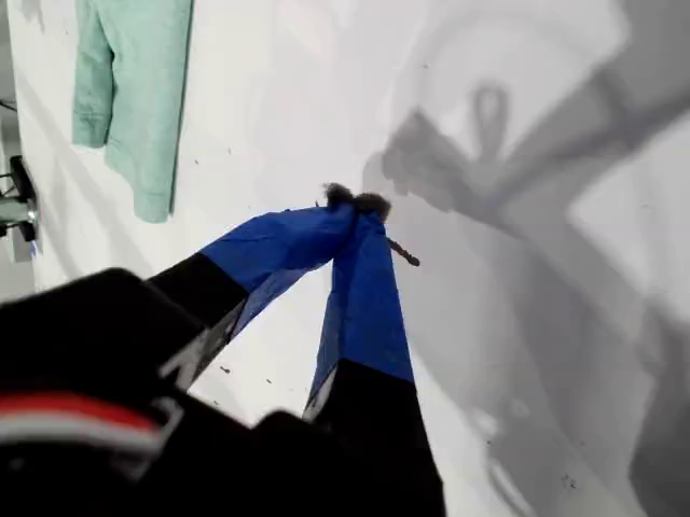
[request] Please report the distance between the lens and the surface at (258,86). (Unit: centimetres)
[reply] 19.3
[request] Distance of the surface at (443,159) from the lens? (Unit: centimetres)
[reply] 14.2
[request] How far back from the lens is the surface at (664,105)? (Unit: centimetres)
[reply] 10.2
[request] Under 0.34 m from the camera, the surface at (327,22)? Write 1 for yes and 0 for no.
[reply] 1
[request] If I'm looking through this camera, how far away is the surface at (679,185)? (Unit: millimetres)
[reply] 103
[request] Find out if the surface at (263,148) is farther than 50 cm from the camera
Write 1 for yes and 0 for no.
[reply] 0
